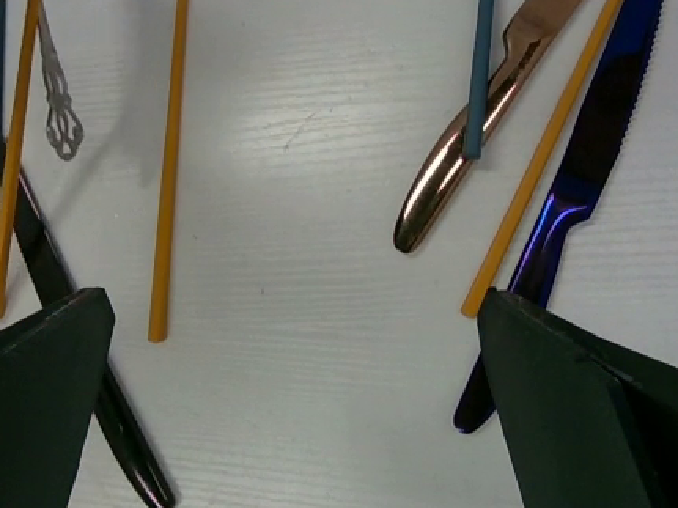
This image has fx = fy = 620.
Looking at the image, the copper knife at (552, 2) is positioned relative to the dark blue knife at (604, 115) in this vertical direction: up.
Compared with the copper knife at (552, 2), the orange stick at (172, 147) sits to the left in the photo.
from the camera's view, the orange stick at (172, 147) is, relative to the dark blue knife at (604, 115), on the left.
